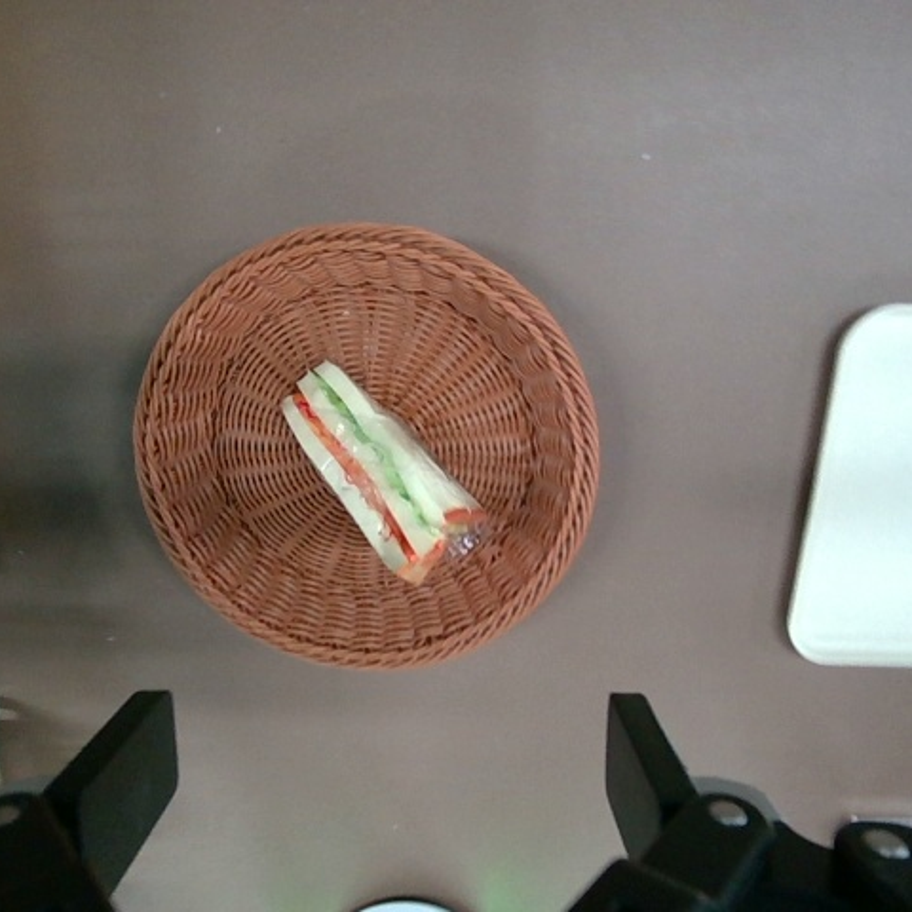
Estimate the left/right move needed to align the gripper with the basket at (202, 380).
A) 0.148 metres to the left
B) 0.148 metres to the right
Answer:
A)
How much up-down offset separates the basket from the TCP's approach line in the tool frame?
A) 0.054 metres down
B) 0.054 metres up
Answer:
B)
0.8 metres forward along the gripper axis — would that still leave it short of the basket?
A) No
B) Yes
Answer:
A)
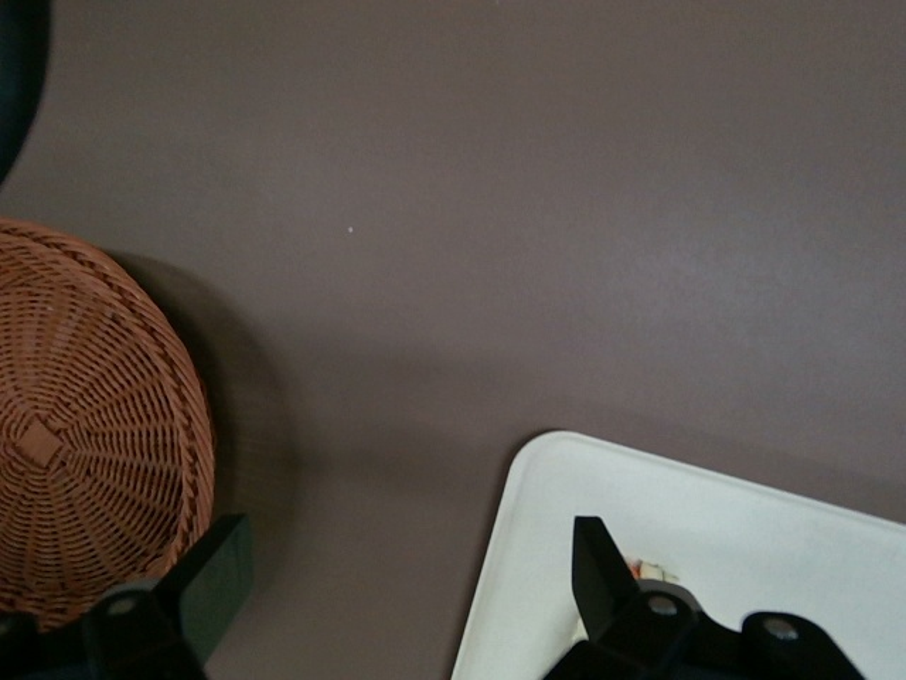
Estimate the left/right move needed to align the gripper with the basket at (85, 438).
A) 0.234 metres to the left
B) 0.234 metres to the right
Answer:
A)
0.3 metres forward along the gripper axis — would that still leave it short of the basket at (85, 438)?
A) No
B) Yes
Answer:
A)
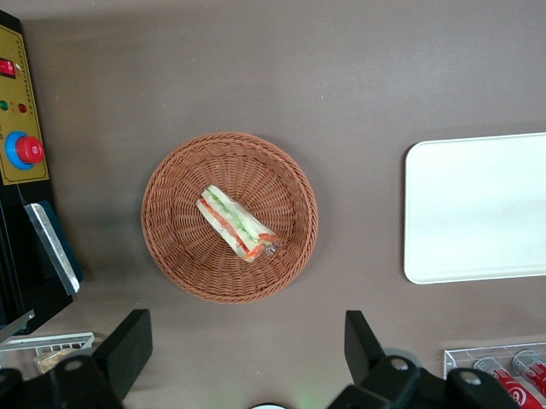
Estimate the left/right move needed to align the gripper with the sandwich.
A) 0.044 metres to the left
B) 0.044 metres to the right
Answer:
A)
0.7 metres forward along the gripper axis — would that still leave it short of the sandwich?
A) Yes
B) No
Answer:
B)
